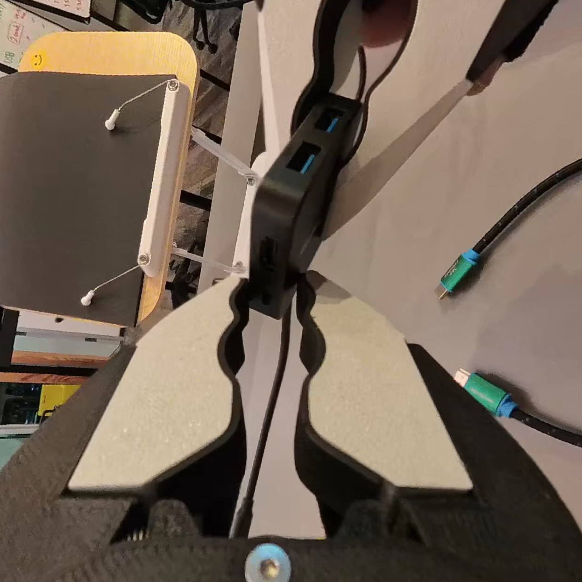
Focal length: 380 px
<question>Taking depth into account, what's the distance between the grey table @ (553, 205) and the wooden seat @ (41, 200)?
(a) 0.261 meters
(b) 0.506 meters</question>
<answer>b</answer>
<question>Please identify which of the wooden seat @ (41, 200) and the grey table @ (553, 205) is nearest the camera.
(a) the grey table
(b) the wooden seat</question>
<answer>a</answer>
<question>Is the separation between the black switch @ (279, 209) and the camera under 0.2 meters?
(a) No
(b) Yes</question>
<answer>b</answer>
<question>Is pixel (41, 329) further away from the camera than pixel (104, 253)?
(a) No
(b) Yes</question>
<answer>b</answer>
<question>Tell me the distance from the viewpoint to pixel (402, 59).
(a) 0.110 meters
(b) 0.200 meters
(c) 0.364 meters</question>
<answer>a</answer>
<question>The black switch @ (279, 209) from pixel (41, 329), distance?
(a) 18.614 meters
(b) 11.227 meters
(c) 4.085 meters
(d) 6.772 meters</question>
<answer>c</answer>
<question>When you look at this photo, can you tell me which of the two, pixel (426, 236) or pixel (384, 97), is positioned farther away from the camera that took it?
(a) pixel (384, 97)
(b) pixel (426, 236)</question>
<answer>b</answer>
